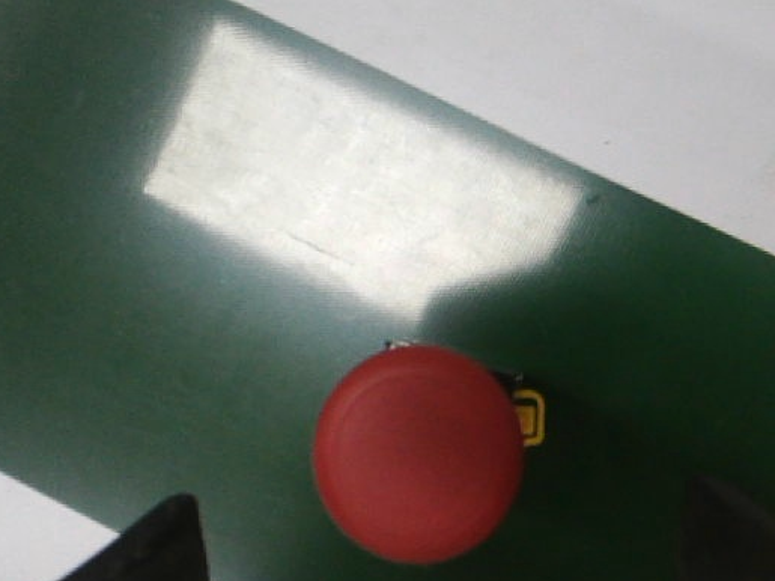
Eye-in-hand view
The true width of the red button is 4 cm.
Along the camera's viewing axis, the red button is 13 cm out.
